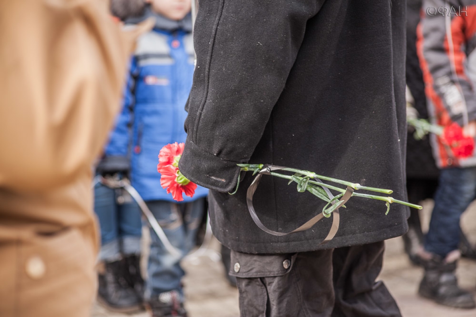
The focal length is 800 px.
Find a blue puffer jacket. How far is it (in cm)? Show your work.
Pixel: (155, 105)
Opposite edges: (142, 197), (168, 21)
Size in the image = sqrt((168 - 142)**2 + (197 - 21)**2) = 178 px
True size ~ 60.5 cm
Distance = focal length * true size / size in the image = 800 * 60.5 / 178 = 271.9 cm
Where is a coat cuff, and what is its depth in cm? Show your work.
Pixel: (208, 169)
Opposite edges: (182, 155), (236, 183)
Size in the image = sqrt((236 - 182)**2 + (183 - 155)**2) = 61 px
True size ~ 12.5 cm
Distance = focal length * true size / size in the image = 800 * 12.5 / 61 = 163.9 cm
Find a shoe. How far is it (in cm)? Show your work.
Pixel: (117, 289)
Opposite edges: (104, 263), (127, 312)
Size in the image = sqrt((127 - 104)**2 + (312 - 263)**2) = 54 px
True size ~ 19.0 cm
Distance = focal length * true size / size in the image = 800 * 19.0 / 54 = 281.5 cm
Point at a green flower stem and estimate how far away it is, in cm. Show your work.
Pixel: (355, 194)
Opposite edges: (271, 173), (422, 207)
Size in the image = sqrt((422 - 271)**2 + (207 - 173)**2) = 155 px
True size ~ 31.1 cm
Distance = focal length * true size / size in the image = 800 * 31.1 / 155 = 160.5 cm
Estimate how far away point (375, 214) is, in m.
1.706
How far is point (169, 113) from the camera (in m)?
2.700
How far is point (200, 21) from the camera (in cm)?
166.2
